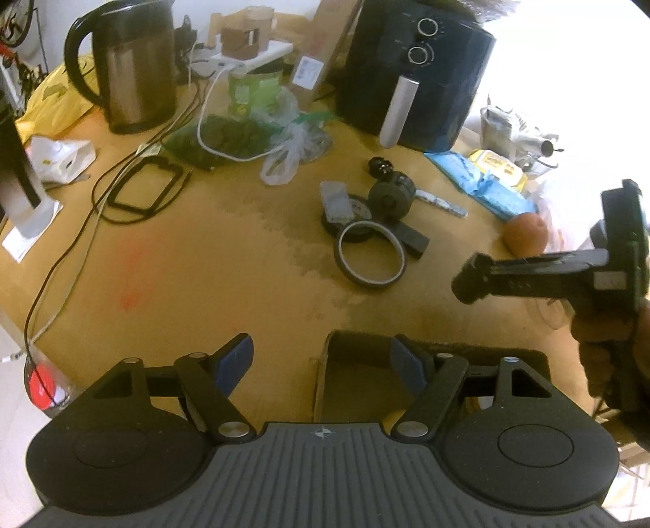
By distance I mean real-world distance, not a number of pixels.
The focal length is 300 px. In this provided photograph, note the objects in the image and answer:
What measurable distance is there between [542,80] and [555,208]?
0.398 metres

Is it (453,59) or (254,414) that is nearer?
(254,414)

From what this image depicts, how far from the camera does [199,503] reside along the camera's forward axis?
38mm

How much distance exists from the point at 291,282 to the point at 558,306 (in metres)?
0.353

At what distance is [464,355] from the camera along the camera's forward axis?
24.5 cm

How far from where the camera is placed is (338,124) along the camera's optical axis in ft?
1.775

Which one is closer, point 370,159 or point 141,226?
point 141,226

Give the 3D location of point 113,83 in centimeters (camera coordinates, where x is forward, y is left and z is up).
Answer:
(35.7, 36.7, 32.8)

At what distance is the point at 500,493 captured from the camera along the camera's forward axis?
0.037 meters

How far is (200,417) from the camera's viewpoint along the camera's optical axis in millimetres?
65

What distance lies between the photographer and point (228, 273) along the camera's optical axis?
12.60 inches

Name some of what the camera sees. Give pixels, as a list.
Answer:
- cardboard box (328, 365)

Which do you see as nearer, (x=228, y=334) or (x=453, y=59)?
(x=228, y=334)

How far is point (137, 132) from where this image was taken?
444 millimetres

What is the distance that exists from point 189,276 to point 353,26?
49.4cm

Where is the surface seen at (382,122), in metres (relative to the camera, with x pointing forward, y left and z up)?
(0.502, -0.111, 0.274)

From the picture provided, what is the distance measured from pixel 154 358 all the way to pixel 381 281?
25.5cm

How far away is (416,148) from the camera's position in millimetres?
531
